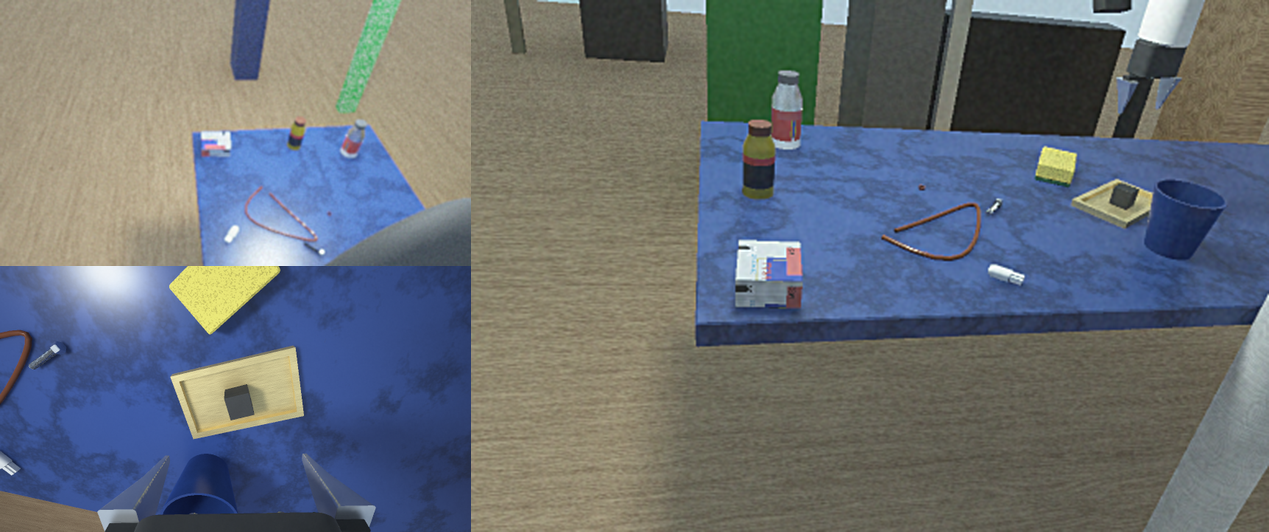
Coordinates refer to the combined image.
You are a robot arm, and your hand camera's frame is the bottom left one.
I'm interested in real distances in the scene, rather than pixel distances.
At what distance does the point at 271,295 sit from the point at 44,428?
333 millimetres

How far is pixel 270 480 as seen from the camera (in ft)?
1.112

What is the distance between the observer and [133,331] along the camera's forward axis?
249 mm

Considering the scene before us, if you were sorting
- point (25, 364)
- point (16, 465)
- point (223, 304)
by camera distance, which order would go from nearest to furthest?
point (223, 304)
point (25, 364)
point (16, 465)

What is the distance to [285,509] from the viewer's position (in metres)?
0.364

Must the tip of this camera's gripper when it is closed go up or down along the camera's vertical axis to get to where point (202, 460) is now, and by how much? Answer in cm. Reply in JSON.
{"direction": "down", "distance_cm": 4.5}

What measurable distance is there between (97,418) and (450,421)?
471 mm

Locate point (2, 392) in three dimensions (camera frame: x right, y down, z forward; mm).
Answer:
(-279, -8, 269)

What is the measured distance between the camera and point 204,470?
0.277 metres

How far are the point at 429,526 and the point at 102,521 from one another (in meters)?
0.516

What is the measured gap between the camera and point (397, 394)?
284 millimetres

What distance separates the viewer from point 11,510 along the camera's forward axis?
3.937 ft

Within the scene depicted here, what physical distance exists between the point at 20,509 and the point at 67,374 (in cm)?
146.7

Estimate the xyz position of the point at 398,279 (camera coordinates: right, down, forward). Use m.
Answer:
(0.169, -0.124, 0.232)

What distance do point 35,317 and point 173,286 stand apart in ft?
0.536

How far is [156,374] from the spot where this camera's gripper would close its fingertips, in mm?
172

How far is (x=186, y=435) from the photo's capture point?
11.98 inches

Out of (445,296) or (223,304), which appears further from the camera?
(445,296)

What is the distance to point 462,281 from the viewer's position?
0.765ft

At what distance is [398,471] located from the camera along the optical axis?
0.336m

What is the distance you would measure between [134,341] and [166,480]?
205mm

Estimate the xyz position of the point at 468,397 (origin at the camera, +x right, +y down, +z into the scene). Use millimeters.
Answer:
(301, -1, 288)

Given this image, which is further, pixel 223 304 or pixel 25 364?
pixel 25 364

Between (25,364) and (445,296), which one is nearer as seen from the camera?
(445,296)

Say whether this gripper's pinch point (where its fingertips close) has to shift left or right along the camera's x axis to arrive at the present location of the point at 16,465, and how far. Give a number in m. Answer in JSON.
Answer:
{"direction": "left", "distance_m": 0.310}

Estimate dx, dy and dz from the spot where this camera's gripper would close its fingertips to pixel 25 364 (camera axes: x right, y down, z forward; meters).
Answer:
(-0.246, -0.078, 0.119)

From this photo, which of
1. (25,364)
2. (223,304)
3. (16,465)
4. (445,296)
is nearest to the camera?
(223,304)
